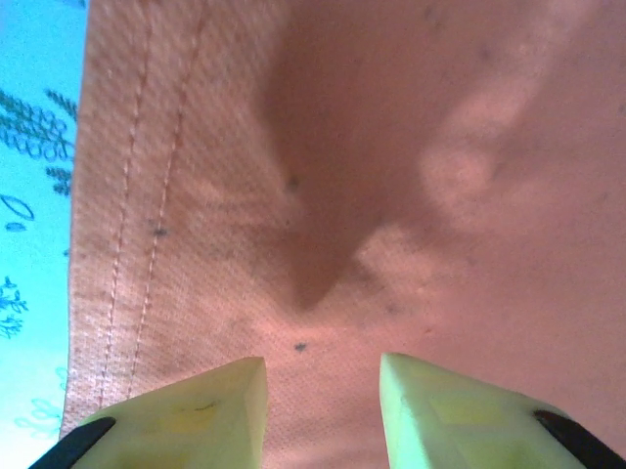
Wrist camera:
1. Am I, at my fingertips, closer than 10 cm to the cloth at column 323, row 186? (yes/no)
Yes.
